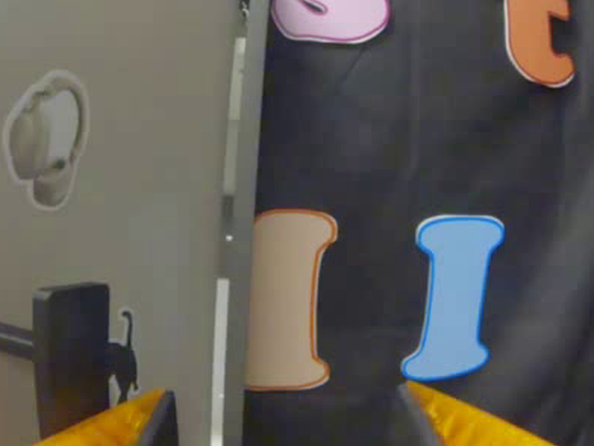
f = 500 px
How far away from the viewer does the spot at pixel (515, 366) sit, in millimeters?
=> The camera is 772 millimeters from the spot at pixel (515, 366).
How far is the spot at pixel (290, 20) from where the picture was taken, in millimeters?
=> Roughly 700 millimeters.
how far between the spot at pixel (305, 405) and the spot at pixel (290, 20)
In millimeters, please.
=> approx 697 millimeters
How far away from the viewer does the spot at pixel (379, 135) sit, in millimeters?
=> Roughly 724 millimeters.
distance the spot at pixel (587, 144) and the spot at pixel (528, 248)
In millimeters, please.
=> 249 millimeters or so.
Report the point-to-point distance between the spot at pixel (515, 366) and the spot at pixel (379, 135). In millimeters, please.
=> Just about 518 millimeters.
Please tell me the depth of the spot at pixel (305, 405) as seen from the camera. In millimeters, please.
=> 739 millimeters.
